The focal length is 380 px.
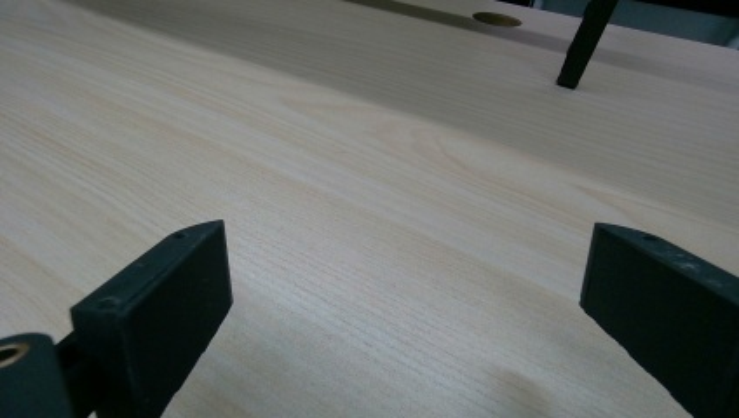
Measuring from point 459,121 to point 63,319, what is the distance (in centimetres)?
25.8

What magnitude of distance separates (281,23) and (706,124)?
0.430m

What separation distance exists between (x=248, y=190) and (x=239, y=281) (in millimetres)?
61

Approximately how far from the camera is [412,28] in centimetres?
46.5

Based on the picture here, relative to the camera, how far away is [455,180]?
0.228 metres

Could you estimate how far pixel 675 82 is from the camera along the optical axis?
15.50 inches

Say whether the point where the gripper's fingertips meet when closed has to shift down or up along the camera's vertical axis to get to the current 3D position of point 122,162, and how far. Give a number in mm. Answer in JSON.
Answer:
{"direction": "up", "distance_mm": 32}

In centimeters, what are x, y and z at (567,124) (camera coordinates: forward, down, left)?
(29.9, -6.7, -15.7)

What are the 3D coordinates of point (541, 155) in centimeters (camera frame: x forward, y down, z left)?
(25.8, -3.6, -11.8)

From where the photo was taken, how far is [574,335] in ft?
0.500

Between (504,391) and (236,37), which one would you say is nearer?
(504,391)

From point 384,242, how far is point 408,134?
0.352ft

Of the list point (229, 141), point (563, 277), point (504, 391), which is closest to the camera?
point (504, 391)

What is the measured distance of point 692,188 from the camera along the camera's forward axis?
24.4 centimetres

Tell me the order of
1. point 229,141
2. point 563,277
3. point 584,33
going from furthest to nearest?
point 584,33
point 229,141
point 563,277

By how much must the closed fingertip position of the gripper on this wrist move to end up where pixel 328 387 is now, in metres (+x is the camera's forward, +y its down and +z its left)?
(0.016, 0.054, 0.023)

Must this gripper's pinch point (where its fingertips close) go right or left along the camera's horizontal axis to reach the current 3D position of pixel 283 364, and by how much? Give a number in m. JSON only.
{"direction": "left", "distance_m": 0.039}

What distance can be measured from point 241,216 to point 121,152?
0.312 feet

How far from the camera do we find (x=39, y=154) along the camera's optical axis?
21.3 cm

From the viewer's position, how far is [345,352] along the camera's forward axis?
13.9cm

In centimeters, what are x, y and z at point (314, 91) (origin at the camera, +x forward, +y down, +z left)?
(30.5, -9.4, 4.4)

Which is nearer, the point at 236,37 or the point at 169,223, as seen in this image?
the point at 169,223

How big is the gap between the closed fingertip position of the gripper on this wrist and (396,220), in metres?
0.084

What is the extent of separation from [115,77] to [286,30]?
0.188 metres

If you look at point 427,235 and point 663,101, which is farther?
point 663,101

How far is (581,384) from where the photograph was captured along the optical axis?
0.449 feet

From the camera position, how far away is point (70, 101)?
0.261m
